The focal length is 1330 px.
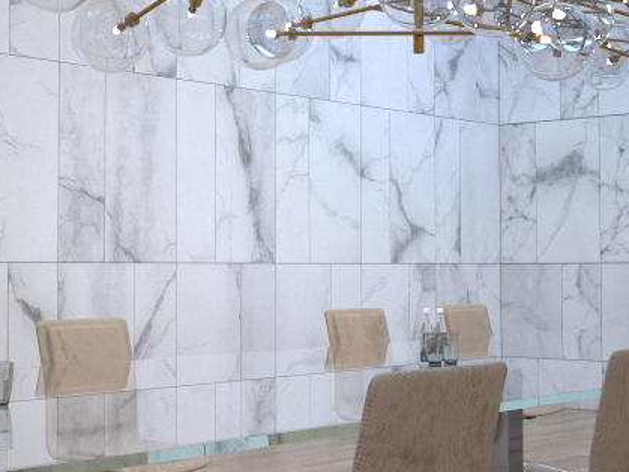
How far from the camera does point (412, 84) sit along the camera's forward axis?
36.3ft

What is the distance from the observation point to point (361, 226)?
413 inches

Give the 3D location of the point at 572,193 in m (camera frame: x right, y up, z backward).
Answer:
(2.23, 0.37, -11.55)

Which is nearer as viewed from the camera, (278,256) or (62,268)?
(62,268)

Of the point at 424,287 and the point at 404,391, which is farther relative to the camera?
the point at 424,287

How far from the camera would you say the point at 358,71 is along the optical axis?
10.5m

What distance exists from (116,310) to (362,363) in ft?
11.9

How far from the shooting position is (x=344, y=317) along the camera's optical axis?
6.95 metres

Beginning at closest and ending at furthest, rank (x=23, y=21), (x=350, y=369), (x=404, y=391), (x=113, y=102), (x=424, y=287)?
(x=404, y=391) < (x=350, y=369) < (x=23, y=21) < (x=113, y=102) < (x=424, y=287)

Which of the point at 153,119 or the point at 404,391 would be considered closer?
the point at 404,391

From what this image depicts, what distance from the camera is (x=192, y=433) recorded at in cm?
301

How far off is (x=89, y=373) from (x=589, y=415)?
7.01m

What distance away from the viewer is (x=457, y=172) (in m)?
11.5

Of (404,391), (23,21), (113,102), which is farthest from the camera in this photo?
(113,102)

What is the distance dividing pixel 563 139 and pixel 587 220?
747mm

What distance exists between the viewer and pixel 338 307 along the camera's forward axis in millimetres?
10273

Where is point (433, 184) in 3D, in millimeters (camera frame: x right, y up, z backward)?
(1000, 438, -11252)

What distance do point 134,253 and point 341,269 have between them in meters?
2.13

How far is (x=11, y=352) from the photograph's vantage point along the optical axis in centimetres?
795

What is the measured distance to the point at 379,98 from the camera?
10.7 meters

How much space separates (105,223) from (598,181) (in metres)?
4.74

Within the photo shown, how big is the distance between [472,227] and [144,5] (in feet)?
13.4

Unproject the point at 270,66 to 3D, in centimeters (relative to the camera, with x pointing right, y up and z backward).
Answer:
(-17, 65, -509)
